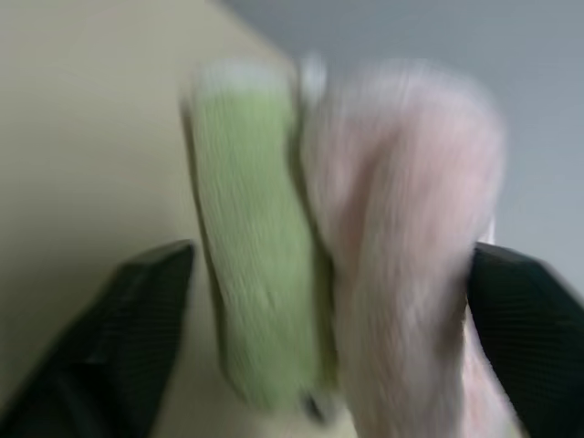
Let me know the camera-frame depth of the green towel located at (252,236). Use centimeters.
11.7 cm.
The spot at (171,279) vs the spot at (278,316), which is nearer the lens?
The spot at (171,279).
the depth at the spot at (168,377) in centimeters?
8.0 cm.
